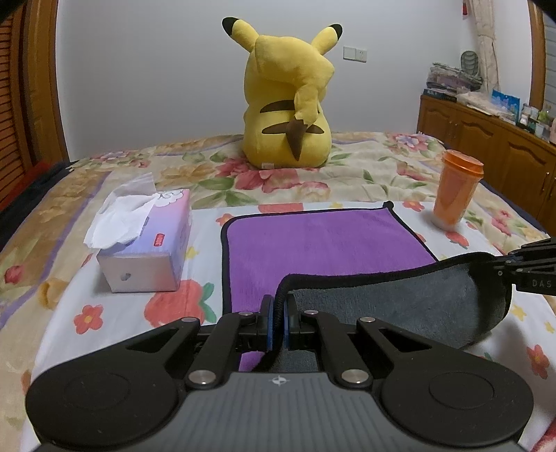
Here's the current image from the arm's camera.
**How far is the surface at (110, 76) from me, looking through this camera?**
About 1.061 m from the camera.

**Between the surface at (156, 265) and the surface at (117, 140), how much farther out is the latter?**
It's 1.075 m farther away.

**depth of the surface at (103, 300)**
Approximately 0.241 m.

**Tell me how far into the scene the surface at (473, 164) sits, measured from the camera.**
Roughly 0.316 m from the viewpoint.

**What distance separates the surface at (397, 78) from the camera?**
1.404 m from the camera.

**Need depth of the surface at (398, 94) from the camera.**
About 1.480 m from the camera.

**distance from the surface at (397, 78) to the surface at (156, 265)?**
About 1.889 m.

